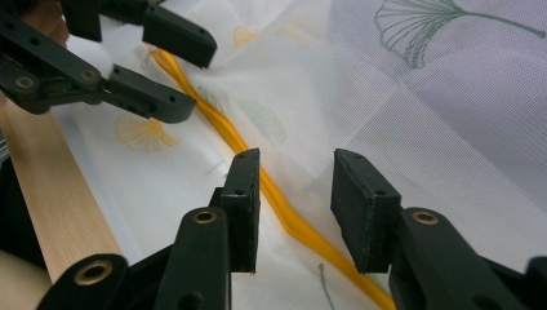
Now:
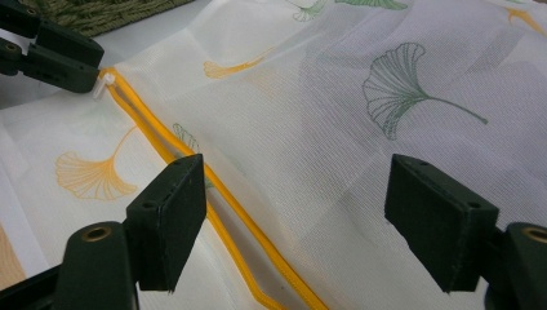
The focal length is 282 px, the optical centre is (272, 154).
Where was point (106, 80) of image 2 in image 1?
[150, 48]
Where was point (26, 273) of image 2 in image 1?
[100, 210]
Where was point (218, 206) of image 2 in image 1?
hidden
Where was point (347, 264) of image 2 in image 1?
hidden
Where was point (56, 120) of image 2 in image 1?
hidden
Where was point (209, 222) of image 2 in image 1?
hidden
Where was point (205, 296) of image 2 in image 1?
hidden
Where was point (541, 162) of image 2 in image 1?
out of view
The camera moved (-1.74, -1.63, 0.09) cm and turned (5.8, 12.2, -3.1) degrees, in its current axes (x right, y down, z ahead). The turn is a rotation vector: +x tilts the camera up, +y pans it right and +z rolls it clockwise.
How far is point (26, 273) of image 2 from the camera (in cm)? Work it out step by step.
Same point in image 1: (100, 210)
Lens distortion: small
With the camera's turn undone = (100, 210) rotated by (-5.8, -12.2, 3.1) degrees = (-8, 240)
Shift in x = -8 - 26 = -34 px
Pixels from centre = -8 - 272 = -280 px
Depth = (focal length · move right - pixels from centre · move ahead) / shift = (282 · (-1.74) - (-280) · 0.09) / (-34) = (-490.68 - (-25.2)) / (-34) = -465.48 / (-34) = 13.7 cm
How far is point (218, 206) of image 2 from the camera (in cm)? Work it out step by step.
Same point in image 1: hidden, so can't triangulate
Estimated depth ≈ 16.4 cm
